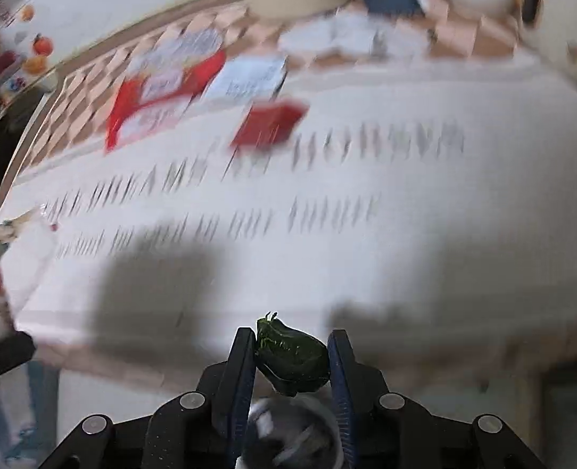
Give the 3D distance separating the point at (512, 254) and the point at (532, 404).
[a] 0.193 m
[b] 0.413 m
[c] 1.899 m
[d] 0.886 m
d
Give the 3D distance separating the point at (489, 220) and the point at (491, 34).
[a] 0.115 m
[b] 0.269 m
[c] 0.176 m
b
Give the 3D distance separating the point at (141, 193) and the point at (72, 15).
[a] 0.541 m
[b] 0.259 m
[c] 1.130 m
a
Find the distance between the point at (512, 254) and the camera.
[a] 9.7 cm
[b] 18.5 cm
b
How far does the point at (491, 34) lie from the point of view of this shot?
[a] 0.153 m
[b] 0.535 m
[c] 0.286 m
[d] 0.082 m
c
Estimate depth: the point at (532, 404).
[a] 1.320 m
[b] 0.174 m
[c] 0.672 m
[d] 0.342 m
c
